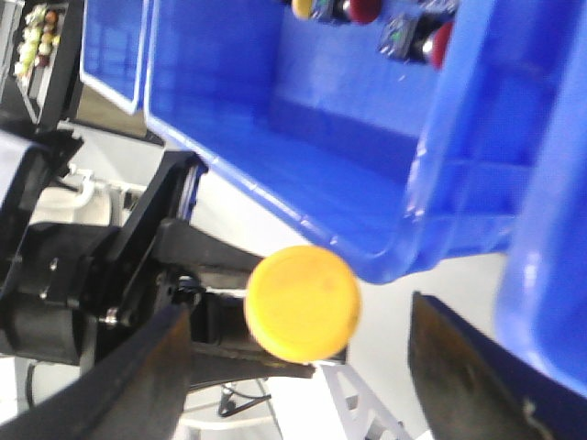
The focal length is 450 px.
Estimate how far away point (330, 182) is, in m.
0.370
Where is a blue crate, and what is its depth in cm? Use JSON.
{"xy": [398, 164], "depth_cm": 41.7}
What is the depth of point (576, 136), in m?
0.147
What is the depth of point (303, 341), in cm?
14.9
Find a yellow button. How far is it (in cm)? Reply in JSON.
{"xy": [303, 302], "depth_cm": 15.4}
